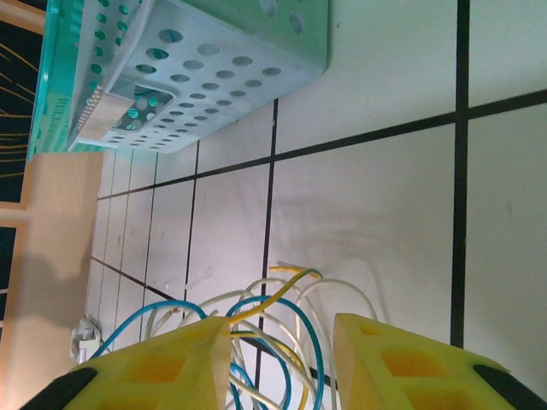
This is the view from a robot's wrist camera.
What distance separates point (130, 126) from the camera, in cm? approx. 21.8 centimetres
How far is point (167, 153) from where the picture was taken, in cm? approx. 29.4 centimetres
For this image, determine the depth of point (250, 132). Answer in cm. approx. 20.6 centimetres
